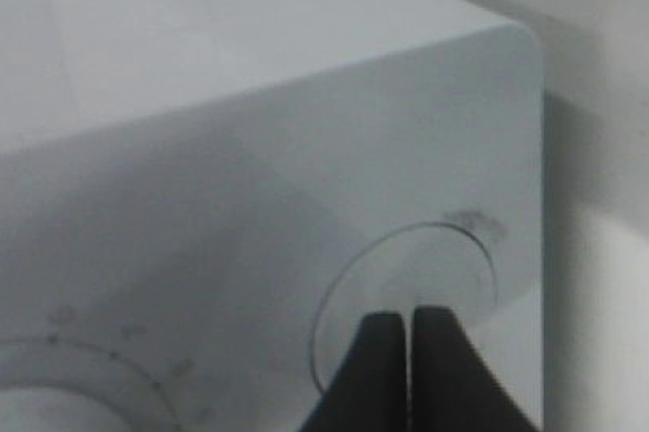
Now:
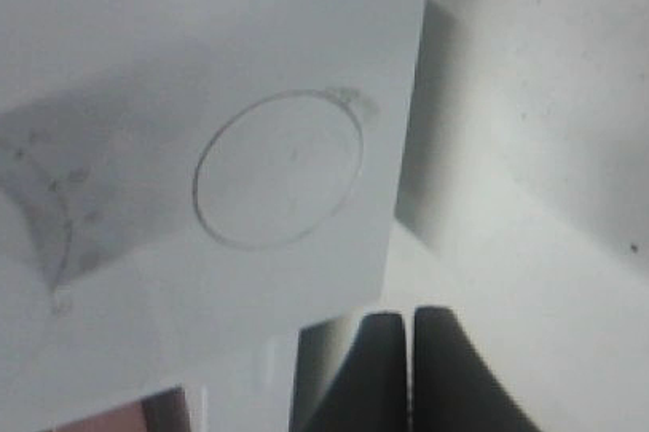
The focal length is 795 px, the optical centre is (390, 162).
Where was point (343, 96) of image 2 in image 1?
[464, 221]
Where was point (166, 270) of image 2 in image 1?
out of view
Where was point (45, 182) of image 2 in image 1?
[146, 381]
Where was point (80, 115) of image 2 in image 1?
[174, 300]
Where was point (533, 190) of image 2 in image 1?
out of view
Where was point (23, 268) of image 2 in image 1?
out of view
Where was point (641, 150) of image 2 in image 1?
out of view
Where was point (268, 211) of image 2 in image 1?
hidden
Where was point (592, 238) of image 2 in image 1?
out of view
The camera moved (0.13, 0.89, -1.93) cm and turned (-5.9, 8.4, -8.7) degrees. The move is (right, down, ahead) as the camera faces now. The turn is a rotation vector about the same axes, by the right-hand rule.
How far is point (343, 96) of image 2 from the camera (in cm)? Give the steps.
In image 1: (464, 221)
Lens distortion: small
Without the rotation = (464, 221) rotated by (5.9, -8.4, 8.7) degrees = (344, 141)
Disparity in y = 141 - 96 = 45 px
Pixels from centre = 141 - 162 = -21 px
Depth = (focal length * move down - pixels from centre * move ahead) / disparity = (795 * 0.89 - (-21) * (-1.93)) / 45 = (707.55 - 40.53) / 45 = 667.02 / 45 = 14.8 cm
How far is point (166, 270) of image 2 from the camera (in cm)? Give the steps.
In image 1: out of view, so can't triangulate
Estimated depth: about 14.5 cm
